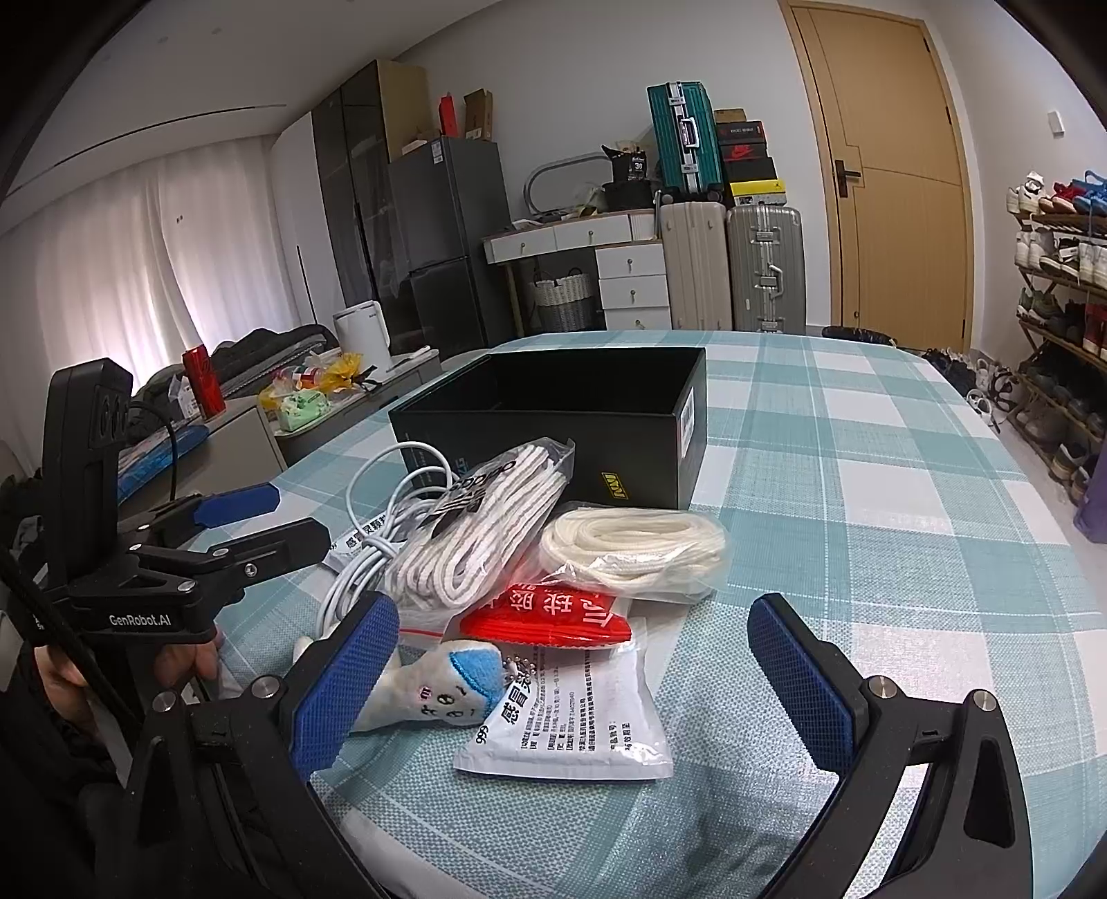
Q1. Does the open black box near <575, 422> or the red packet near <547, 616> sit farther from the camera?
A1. Probably the open black box.

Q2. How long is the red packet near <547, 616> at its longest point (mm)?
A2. around 59 mm

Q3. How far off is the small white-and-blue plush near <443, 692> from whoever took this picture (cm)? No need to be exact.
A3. Looks like 14 cm.

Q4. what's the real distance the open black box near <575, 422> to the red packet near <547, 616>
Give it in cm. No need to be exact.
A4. Around 10 cm.

